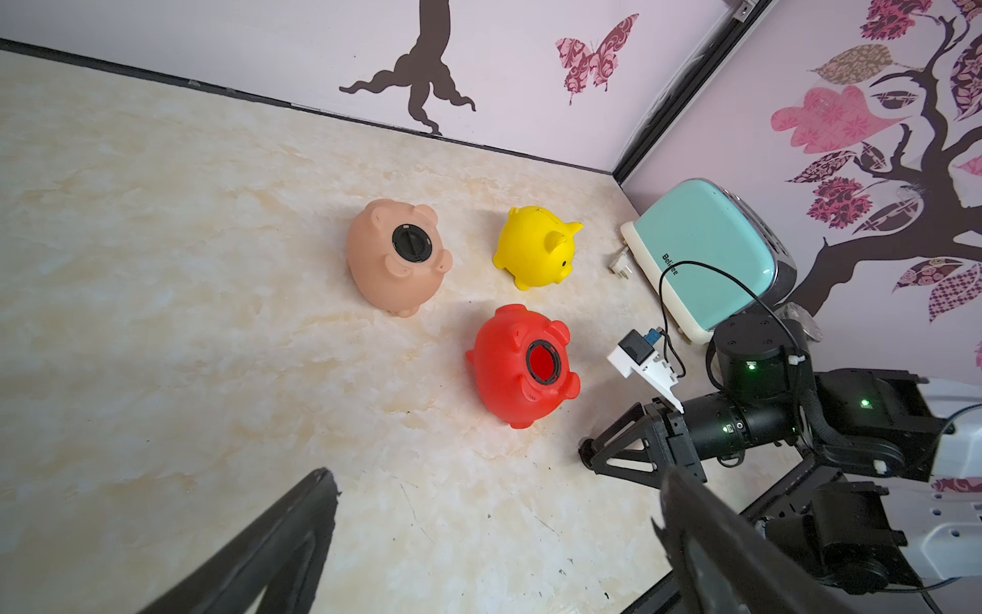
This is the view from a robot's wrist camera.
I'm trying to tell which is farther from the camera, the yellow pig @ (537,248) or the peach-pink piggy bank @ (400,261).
the yellow pig
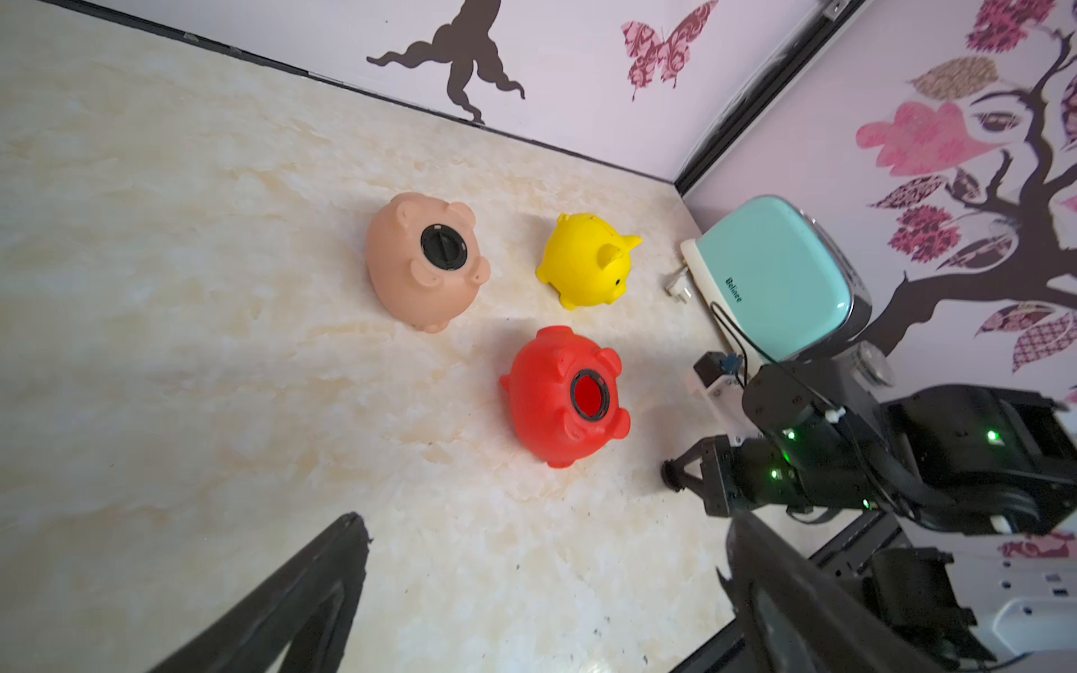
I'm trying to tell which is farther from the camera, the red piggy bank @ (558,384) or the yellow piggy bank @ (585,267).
the yellow piggy bank
